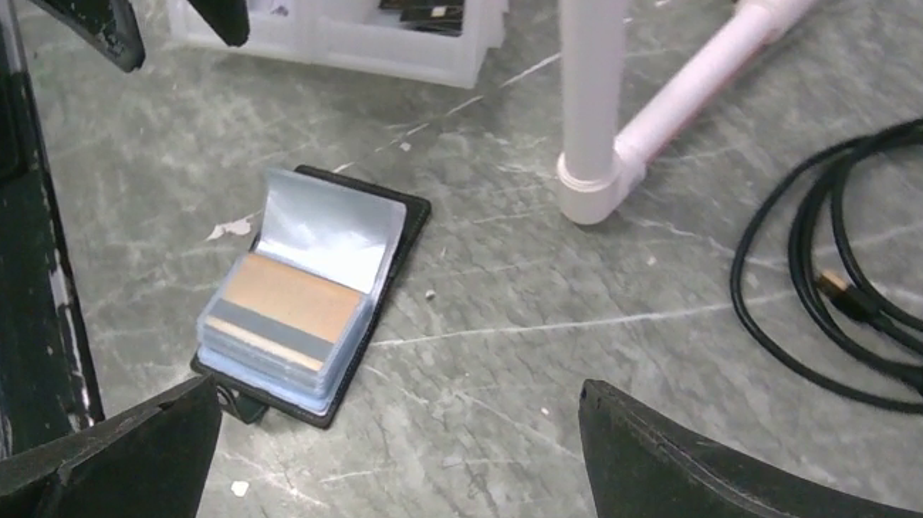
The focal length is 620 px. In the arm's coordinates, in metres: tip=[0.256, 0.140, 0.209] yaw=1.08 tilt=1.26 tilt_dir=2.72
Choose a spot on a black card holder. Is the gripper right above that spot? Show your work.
Black card holder: at (246, 402)
Where the gripper would land: (487, 489)
Error right in the image ≈ -0.143 m
Error up in the image ≈ 0.054 m
Image right, in the arm's axes = (cos(yaw), sin(yaw)) = (cos(1.08), sin(1.08)) = (0.471, 0.882)
Image up, in the arm's axes = (-sin(yaw), cos(yaw)) = (-0.882, 0.471)
Move = error right × image right + error up × image up = -0.143 × (0.471, 0.882) + 0.054 × (-0.882, 0.471) = (-0.115, -0.101) m
New position = tip + move = (0.256, 0.140) + (-0.115, -0.101) = (0.141, 0.039) m
Length of the move = √((-0.115)² + (-0.101)²) = 0.153 m
Lined up (within 0.02 m)? 0.153 ≥ 0.02, so no
